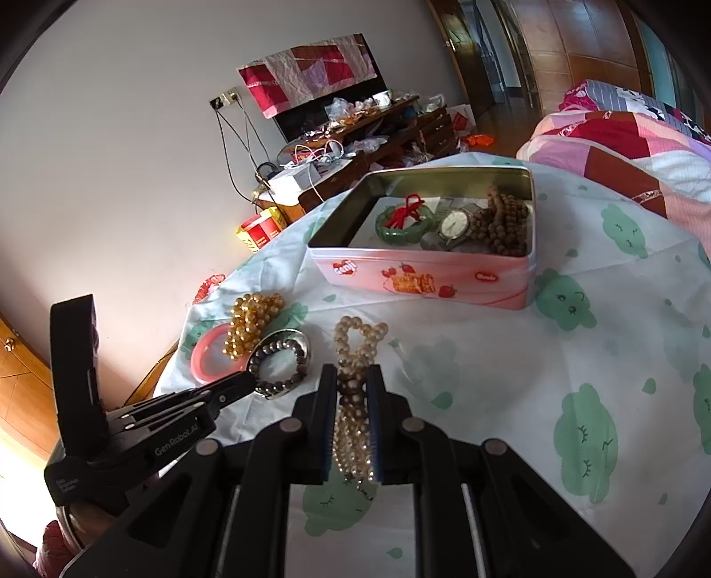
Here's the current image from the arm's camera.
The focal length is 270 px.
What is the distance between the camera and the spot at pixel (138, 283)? about 45.8 inches
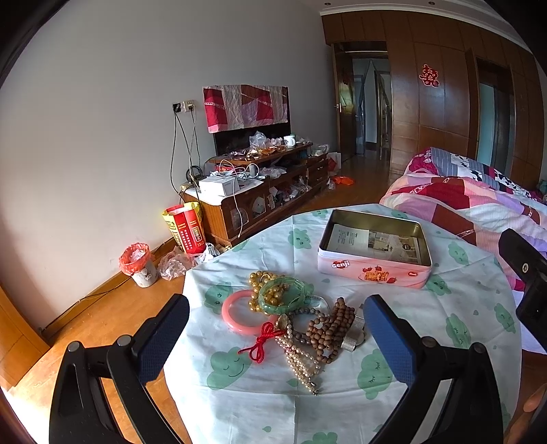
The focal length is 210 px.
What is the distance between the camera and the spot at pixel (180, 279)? about 47.7 inches
